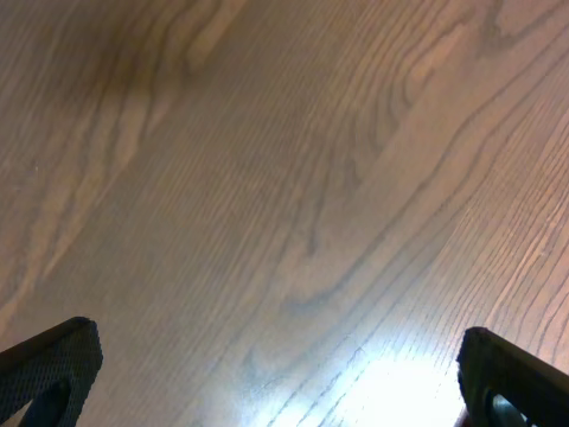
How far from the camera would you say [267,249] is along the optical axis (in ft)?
1.124

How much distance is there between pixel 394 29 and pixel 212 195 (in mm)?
230

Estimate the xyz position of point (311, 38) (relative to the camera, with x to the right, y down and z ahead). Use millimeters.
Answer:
(24, -161, 353)

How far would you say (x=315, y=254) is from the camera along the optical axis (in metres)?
0.347

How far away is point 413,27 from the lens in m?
0.363

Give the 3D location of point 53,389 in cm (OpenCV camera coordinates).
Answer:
(-4.8, 3.7, 7.9)

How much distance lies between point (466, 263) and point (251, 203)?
0.207 meters

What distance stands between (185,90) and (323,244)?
0.184 m

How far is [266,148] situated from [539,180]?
0.866 ft

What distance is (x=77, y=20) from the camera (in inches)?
13.07

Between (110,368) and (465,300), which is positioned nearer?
(110,368)

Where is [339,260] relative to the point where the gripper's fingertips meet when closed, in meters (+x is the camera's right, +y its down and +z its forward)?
(0.052, 0.008, 0.254)

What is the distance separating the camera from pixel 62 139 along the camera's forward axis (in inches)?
12.90

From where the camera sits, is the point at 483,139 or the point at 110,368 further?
the point at 483,139

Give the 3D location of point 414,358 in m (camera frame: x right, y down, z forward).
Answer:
(0.118, 0.133, 0.353)

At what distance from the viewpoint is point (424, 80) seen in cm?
36.2

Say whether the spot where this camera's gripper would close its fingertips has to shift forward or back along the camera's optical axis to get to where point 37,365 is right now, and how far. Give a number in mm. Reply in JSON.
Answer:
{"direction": "back", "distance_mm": 22}

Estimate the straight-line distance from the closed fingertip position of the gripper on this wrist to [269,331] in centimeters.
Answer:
25.6

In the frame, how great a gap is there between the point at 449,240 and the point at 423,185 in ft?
0.185

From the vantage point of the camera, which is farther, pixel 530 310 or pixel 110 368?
pixel 530 310

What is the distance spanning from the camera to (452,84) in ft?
1.198

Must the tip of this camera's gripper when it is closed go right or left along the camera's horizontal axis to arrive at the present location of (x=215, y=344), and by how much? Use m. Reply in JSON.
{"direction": "left", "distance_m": 0.059}

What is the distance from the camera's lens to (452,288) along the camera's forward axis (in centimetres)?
35.9

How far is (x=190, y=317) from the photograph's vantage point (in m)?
0.334

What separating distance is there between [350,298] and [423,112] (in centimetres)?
18.6
